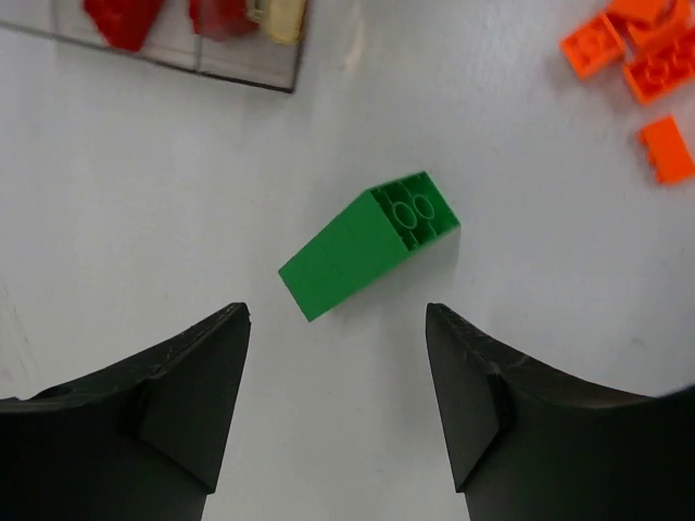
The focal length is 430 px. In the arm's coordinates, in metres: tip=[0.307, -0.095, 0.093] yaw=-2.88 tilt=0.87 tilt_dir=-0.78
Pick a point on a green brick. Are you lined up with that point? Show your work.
Green brick: at (396, 217)
Going straight down, the gripper lands at: (417, 275)
Gap right in the image ≈ 0.006 m, ignoring height (the point only appears left of the landing spot because of the viewpoint)
Gap up in the image ≈ 0.030 m
Image right, in the arm's axes = (cos(yaw), sin(yaw)) = (cos(-2.88), sin(-2.88)) = (-0.966, -0.259)
Image up, in the arm's axes = (-sin(yaw), cos(yaw)) = (0.259, -0.966)
Move = gap right × image right + gap up × image up = 0.006 × (-0.966, -0.259) + 0.030 × (0.259, -0.966) = (0.002, -0.031) m
Target = tip + move = (0.307, -0.095) + (0.002, -0.031) = (0.309, -0.126) m
Length of the move = √(0.002² + (-0.031)²) = 0.031 m
Lined up (within 0.02 m)? 0.031 ≥ 0.02, so no
